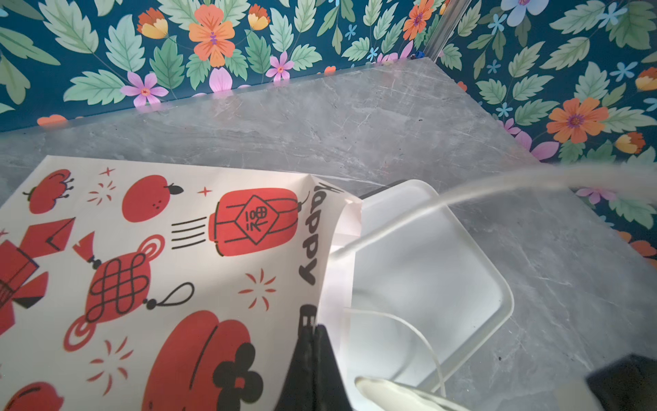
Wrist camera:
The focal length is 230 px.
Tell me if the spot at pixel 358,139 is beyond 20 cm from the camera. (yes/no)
yes
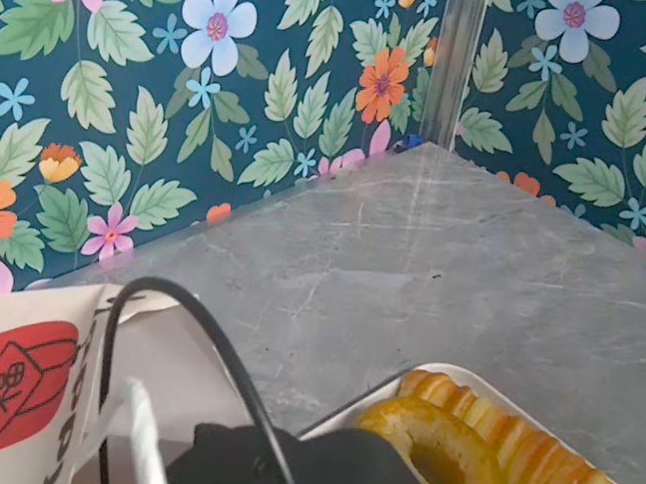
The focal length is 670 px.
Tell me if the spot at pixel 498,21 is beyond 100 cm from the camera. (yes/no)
no
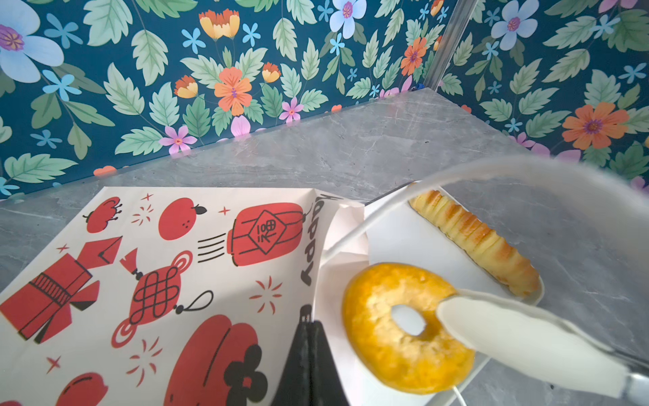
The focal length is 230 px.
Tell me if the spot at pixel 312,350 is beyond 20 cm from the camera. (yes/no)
no
